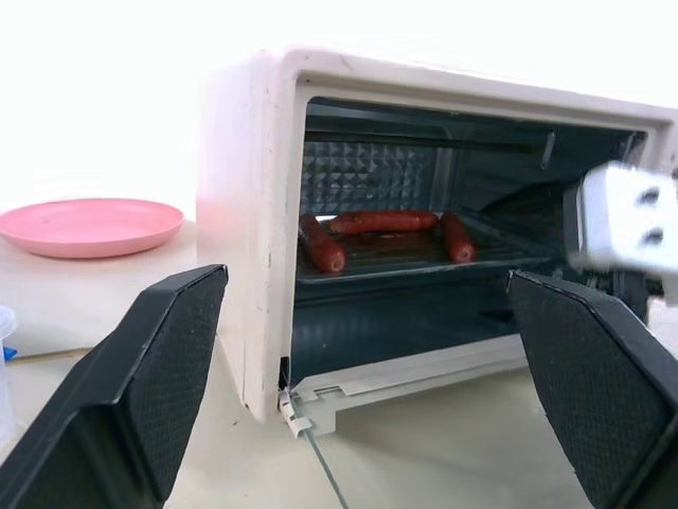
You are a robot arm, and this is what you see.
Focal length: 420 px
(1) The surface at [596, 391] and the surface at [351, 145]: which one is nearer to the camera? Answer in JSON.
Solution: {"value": "surface at [596, 391]"}
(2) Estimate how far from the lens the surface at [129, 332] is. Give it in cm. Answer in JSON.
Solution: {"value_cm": 6.7}
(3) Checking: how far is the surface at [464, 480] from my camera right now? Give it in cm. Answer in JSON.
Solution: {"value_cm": 22.6}
